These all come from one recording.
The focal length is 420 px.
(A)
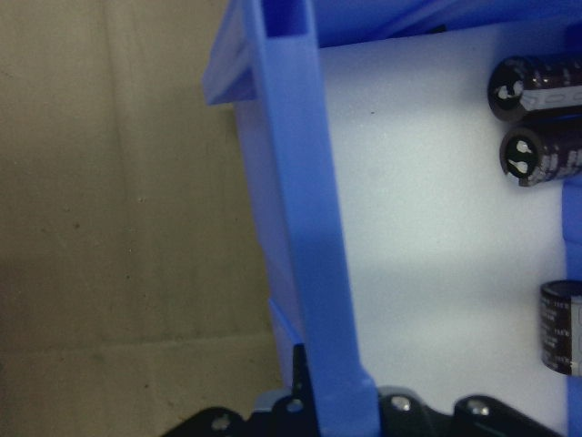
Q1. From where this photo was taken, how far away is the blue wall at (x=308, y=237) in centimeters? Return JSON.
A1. {"result_cm": 9.1}

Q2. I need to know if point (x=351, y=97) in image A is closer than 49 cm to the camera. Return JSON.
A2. {"result": true}

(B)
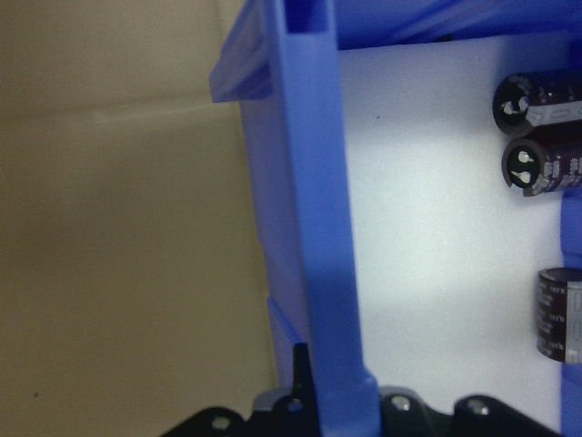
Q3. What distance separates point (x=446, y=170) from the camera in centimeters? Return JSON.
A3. {"result_cm": 24.9}

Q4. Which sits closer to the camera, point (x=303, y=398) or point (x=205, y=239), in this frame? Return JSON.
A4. {"result": "point (x=303, y=398)"}

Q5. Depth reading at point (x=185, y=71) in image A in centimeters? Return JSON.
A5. {"result_cm": 23.0}

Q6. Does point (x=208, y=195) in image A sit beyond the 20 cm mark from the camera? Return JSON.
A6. {"result": true}

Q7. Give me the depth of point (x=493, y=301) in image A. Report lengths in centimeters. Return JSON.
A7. {"result_cm": 26.4}

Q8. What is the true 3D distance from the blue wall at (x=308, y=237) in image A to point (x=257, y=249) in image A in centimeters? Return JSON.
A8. {"result_cm": 16.6}

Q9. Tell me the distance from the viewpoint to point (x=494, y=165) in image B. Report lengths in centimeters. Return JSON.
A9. {"result_cm": 25.3}

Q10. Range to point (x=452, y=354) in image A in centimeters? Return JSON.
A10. {"result_cm": 26.6}

